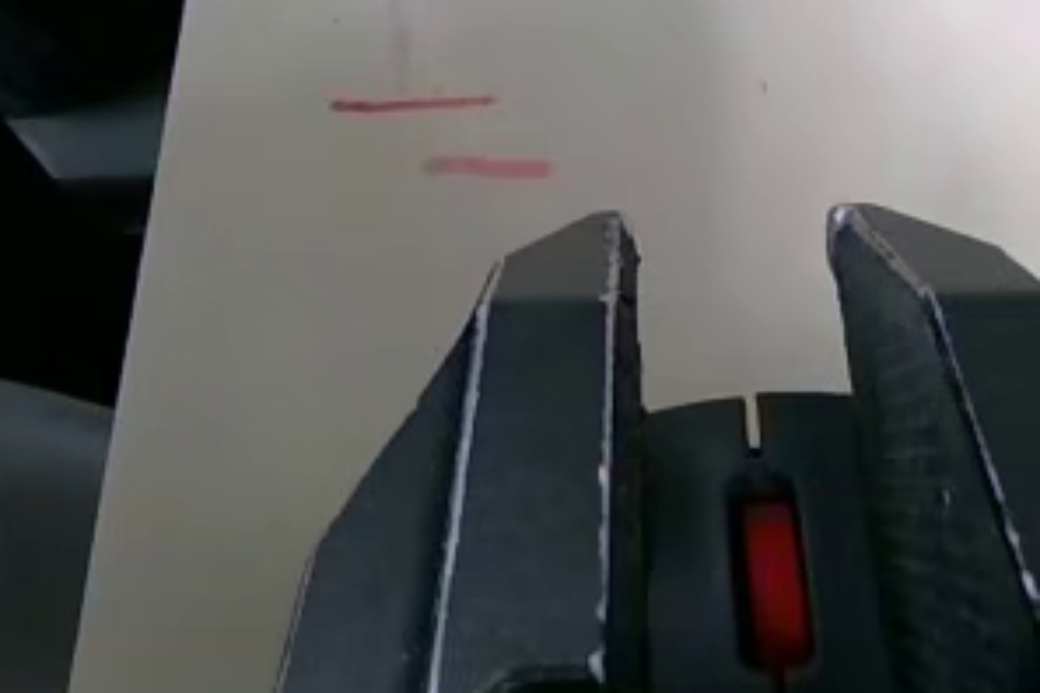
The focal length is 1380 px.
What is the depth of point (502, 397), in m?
0.07
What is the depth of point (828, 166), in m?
0.16
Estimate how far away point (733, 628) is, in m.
0.09
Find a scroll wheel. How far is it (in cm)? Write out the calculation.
Pixel: (772, 579)
Opposite edges: (758, 490), (781, 674)
Span in the image = √((781 - 758)² + (674 - 490)²) = 185 px
True span ≈ 1.2 cm
Depth = focal length · true span / span in the image = 1380 · 1.2 / 185 = 9.0 cm
